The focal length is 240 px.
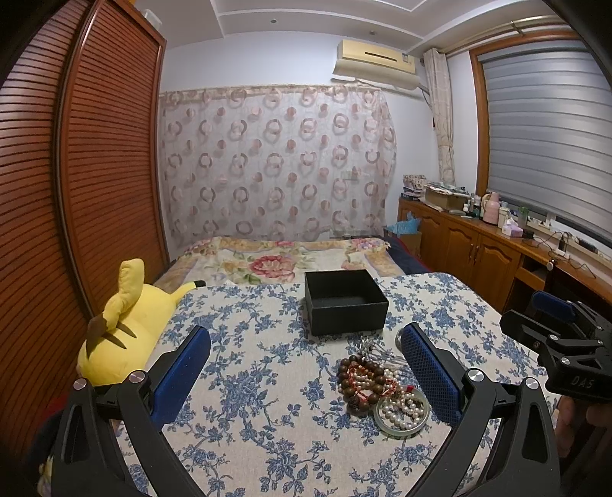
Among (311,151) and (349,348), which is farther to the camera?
(311,151)

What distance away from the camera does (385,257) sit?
138.3 cm

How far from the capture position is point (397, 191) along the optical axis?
90.21 inches

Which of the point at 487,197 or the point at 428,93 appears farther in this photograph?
the point at 428,93

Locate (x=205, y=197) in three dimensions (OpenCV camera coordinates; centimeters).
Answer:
(-95.4, -59.2, 203.9)

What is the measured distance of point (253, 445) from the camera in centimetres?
19.3

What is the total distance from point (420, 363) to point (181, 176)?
2.36 metres

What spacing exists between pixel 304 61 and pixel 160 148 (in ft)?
5.33

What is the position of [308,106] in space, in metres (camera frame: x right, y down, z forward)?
(0.029, -1.433, 1.857)

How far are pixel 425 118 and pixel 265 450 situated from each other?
2.87 m

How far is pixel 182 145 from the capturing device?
5.920ft

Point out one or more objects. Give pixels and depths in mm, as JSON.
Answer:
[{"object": "yellow plush", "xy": [126, 329], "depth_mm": 463}]

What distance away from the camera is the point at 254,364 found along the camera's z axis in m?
0.31

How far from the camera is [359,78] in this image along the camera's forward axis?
176.5cm

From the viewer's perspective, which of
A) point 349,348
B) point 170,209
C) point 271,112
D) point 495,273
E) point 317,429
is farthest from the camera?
point 170,209

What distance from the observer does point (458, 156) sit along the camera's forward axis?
177.8cm

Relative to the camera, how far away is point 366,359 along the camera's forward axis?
0.989 ft

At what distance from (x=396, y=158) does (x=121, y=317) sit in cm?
252.3
